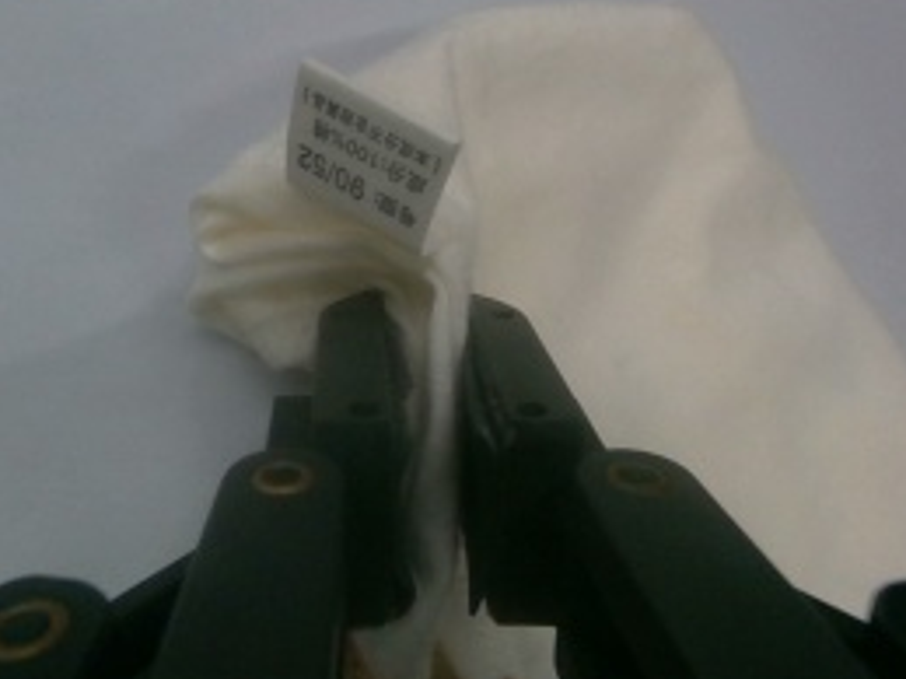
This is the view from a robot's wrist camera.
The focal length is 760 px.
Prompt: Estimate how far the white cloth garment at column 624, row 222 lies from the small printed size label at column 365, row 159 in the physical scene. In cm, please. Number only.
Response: 5.3

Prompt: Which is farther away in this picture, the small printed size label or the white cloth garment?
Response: white cloth garment

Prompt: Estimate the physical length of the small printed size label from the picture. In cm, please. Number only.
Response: 1.9

